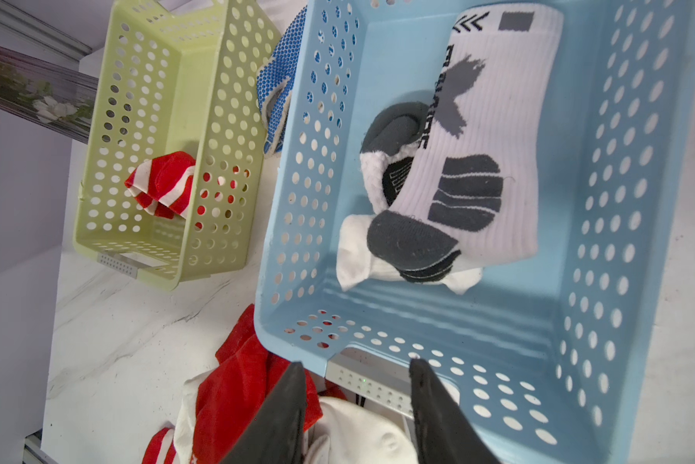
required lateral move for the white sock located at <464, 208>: right
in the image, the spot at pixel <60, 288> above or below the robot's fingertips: above
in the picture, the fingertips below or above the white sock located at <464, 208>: below
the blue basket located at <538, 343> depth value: 7.6 inches
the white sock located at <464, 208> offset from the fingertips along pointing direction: 3.4 inches
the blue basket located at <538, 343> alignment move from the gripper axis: right 5.3 inches; down 2.8 inches
